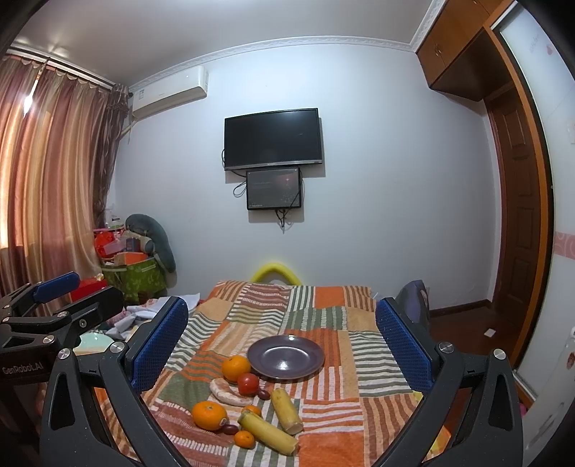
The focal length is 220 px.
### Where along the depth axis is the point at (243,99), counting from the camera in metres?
~1.59 m

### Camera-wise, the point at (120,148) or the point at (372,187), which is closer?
The point at (372,187)

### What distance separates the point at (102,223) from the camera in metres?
~1.63 m

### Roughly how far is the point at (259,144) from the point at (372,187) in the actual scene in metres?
~0.89 m

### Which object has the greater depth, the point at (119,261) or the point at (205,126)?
The point at (205,126)

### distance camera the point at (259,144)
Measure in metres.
~1.53 m

